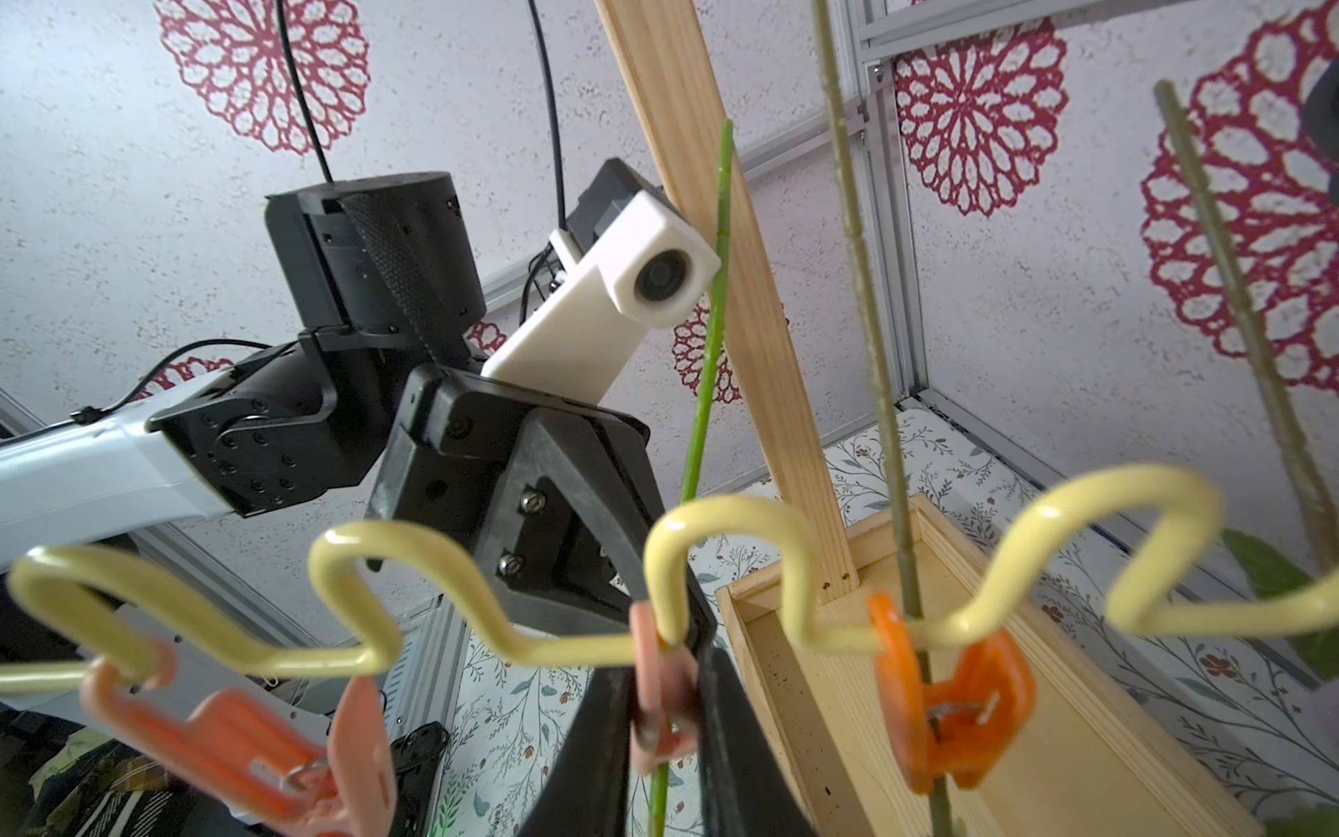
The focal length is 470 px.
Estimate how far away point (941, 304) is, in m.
0.598
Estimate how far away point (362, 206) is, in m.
0.165
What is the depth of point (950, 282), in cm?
56.7
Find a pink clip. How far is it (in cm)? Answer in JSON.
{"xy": [667, 672], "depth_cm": 8.0}
